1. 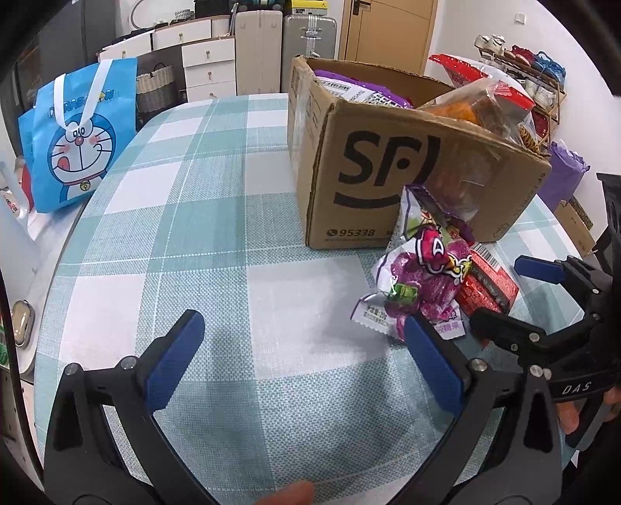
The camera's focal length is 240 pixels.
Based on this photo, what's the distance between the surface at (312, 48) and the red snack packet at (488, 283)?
That's roughly 2347 mm.
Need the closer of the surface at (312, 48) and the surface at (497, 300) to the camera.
The surface at (497, 300), by the look of it.
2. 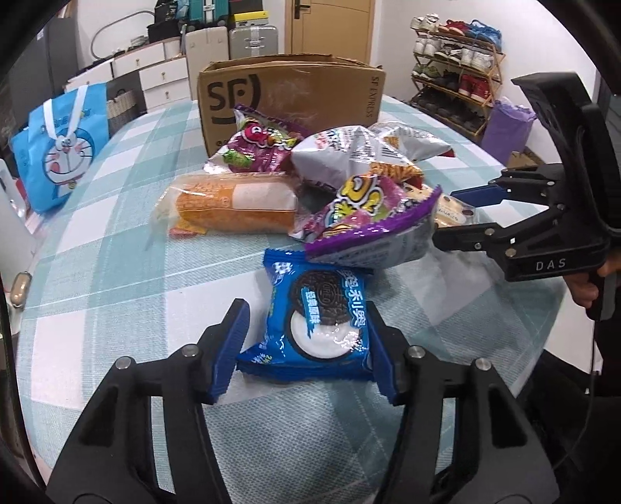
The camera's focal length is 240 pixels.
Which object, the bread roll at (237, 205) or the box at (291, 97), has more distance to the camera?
I'd go with the box.
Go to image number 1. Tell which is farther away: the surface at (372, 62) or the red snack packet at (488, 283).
The more distant is the surface at (372, 62).
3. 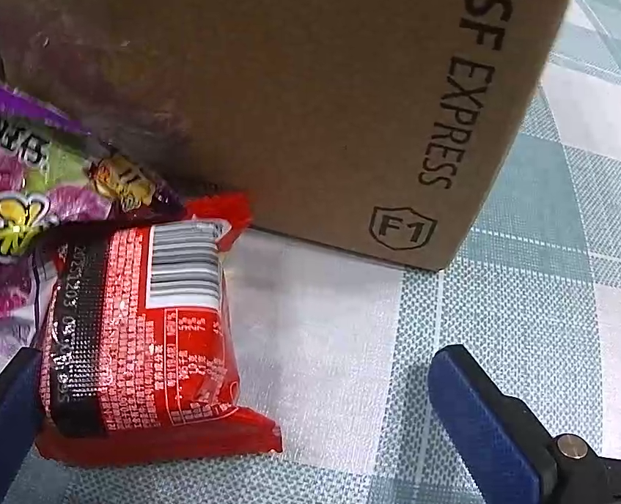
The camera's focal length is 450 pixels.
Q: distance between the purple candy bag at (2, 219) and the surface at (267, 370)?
Straight line: 92 mm.
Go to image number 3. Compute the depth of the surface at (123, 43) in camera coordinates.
97 mm, roughly.
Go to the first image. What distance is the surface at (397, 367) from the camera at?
The depth is 145 mm.
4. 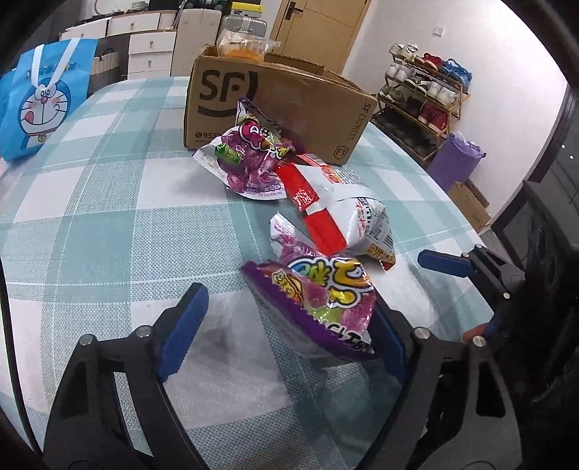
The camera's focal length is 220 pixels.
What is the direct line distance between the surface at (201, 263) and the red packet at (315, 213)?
It's about 101 mm.
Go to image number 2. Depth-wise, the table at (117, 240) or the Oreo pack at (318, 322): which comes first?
The nearer one is the Oreo pack.
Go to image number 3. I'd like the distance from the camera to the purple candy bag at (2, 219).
Somewhere near 108 mm.
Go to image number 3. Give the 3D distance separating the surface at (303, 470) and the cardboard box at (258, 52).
The distance is about 108 mm.
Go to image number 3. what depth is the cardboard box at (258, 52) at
The depth is 92 mm.
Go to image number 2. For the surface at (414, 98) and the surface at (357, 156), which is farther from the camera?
The surface at (414, 98) lies farther out.
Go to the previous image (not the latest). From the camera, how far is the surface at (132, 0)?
It's roughly 86 mm from the lens.
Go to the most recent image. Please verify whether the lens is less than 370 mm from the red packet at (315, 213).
yep
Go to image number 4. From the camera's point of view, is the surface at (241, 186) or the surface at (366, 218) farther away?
The surface at (241, 186), it's more distant.
